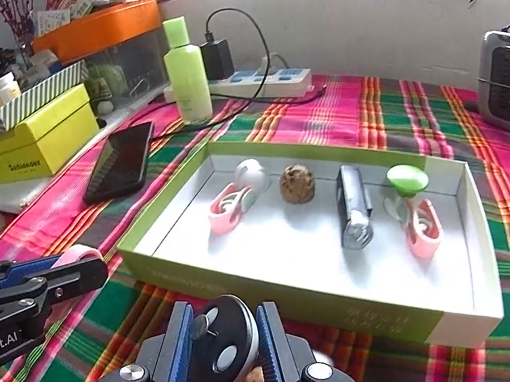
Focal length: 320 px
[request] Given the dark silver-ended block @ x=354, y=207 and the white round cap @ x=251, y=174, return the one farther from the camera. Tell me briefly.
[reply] the white round cap
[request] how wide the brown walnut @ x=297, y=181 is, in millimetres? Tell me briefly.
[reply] Maybe 29 mm.
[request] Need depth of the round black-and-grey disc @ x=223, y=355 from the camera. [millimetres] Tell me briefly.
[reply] About 102 mm from the camera.
